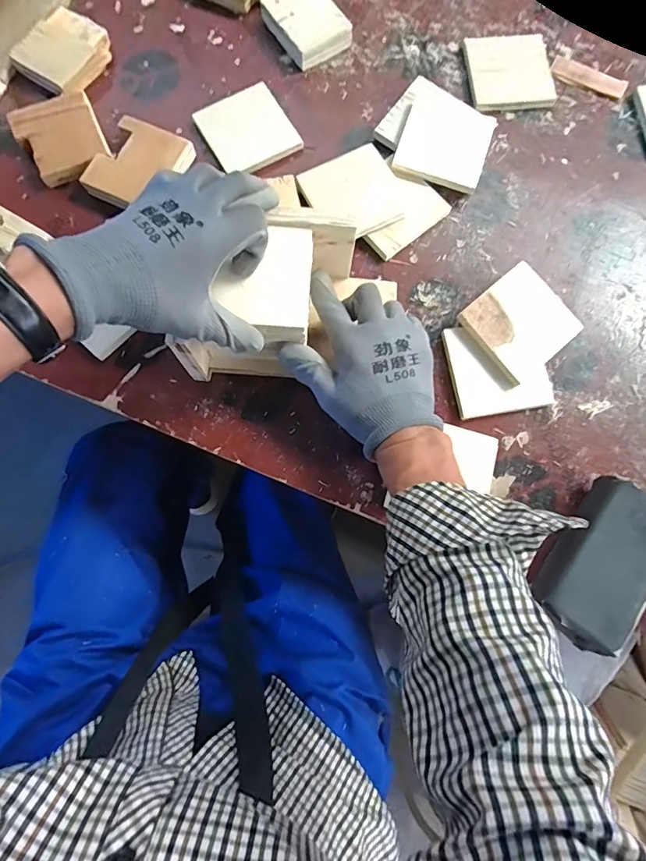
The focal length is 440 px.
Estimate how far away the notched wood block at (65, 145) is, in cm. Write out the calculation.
Edge pixels: (43, 101), (77, 179)
True size ≈ 9.1 cm
Size in pixels = sqrt((77 - 43)^2 + (179 - 101)^2) = 85 px
Distance from the camera = focal length * true size / size in pixels = 440 * 9.1 / 85 = 47.1 cm
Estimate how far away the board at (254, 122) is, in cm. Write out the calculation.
Edge pixels: (211, 151), (286, 114)
True size ≈ 9.2 cm
Size in pixels = sqrt((286 - 211)^2 + (151 - 114)^2) = 84 px
Distance from the camera = focal length * true size / size in pixels = 440 * 9.2 / 84 = 48.2 cm
